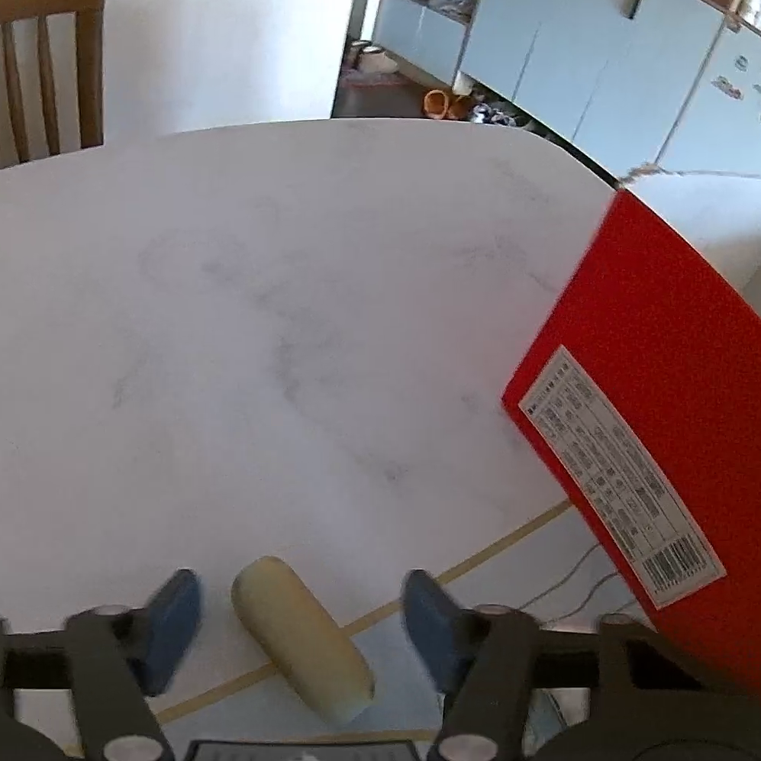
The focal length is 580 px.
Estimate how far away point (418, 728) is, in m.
0.15
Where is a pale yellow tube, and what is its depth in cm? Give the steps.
Location: (297, 631)
Edge pixels: (274, 663), (331, 616)
Size in the image = √((331 - 274)² + (663 - 616)²) = 74 px
True size ≈ 2.0 cm
Distance from the camera = focal length · true size / size in the image = 580 · 2.0 / 74 = 15.7 cm
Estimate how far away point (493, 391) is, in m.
0.23
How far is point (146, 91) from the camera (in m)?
0.86
